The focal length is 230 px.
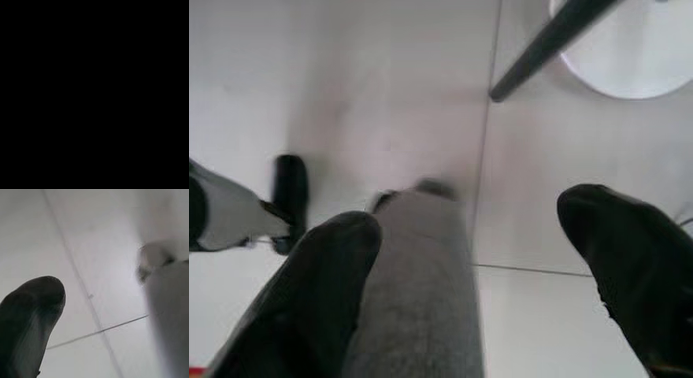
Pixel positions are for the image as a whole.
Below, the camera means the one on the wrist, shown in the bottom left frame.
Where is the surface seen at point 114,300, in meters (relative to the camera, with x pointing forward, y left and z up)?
(0.604, -0.054, -0.047)

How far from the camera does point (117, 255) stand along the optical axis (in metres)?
0.575

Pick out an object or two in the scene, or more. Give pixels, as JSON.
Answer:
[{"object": "pale tiled floor", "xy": [99, 203]}]

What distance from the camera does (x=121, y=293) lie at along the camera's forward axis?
0.597 metres

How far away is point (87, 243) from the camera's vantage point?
580 mm

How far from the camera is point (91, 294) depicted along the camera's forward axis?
60.9 cm

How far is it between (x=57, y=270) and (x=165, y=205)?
0.322 metres

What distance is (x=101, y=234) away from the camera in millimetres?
570

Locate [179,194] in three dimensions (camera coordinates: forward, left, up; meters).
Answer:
(0.524, -0.209, 0.218)

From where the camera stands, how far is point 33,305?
77mm

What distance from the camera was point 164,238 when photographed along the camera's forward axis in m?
0.549

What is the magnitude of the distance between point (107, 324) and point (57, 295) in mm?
538

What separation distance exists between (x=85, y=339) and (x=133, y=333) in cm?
14.3

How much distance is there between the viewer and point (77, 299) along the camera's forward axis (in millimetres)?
618

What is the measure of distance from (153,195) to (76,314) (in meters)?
0.368
